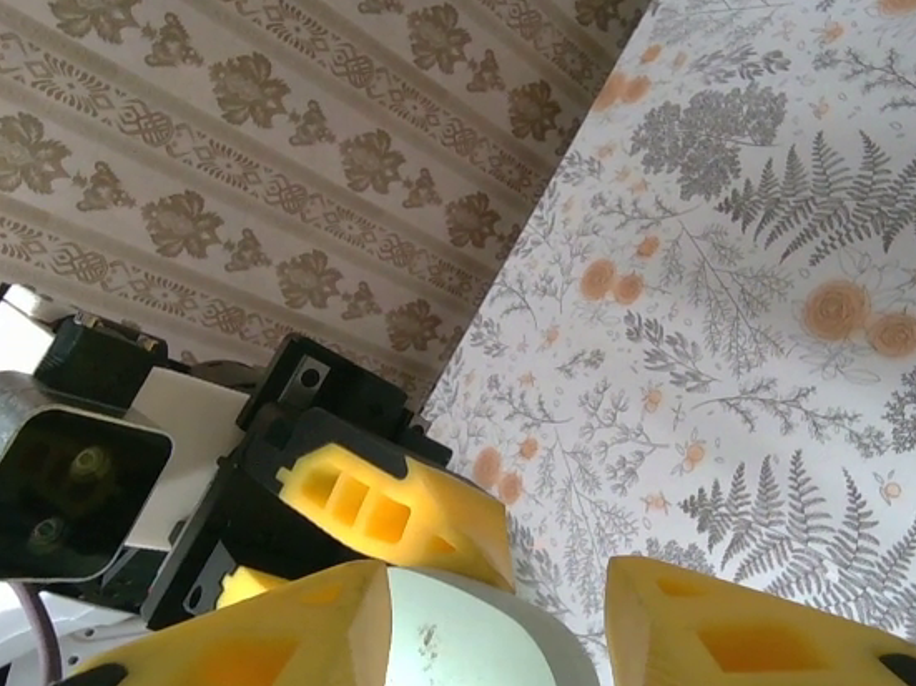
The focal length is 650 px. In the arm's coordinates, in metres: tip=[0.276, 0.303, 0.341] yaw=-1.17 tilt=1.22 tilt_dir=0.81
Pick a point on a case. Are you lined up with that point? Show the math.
Case: pixel (454, 673)
Where the gripper would land, going straight down: right of the picture
Gap right in the picture ~ -0.033 m
Gap up in the picture ~ -0.007 m
Picture right, in the arm's axes = (cos(yaw), sin(yaw)) = (cos(-1.17), sin(-1.17)) = (0.390, -0.921)
Picture up, in the arm's axes = (-sin(yaw), cos(yaw)) = (0.921, 0.390)
Move = gap right * picture right + gap up * picture up = -0.033 * (0.390, -0.921) + (-0.007) * (0.921, 0.390) = (-0.019, 0.028) m
Goal = tip + move = (0.276, 0.303) + (-0.019, 0.028) = (0.257, 0.331) m
Distance to move = sqrt((-0.019)**2 + 0.028**2) = 0.034 m
Lined up (within 0.02 m)? 0.034 >= 0.02, so no
